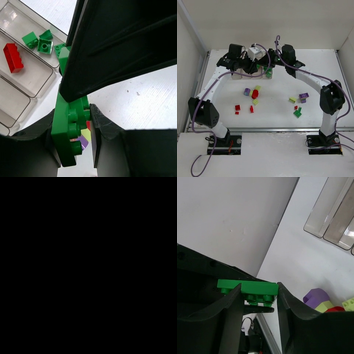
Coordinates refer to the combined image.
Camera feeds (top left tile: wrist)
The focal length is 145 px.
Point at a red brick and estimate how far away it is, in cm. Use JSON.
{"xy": [13, 58], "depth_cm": 33.1}
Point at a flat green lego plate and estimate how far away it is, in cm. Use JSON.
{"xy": [64, 136], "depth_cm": 8.3}
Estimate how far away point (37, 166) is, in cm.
6.3
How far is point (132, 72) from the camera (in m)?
0.09
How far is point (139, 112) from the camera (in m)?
0.38
